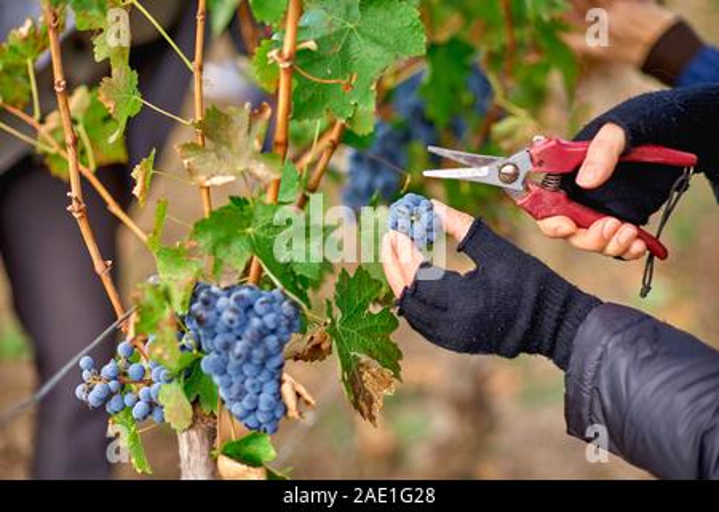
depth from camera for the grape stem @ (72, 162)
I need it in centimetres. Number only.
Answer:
117
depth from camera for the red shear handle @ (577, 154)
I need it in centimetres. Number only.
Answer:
117
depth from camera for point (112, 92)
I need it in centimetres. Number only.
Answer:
116
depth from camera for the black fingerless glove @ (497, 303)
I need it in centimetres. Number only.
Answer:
112
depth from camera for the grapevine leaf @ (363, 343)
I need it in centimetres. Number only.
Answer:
116
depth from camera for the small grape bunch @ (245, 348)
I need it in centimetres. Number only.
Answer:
108
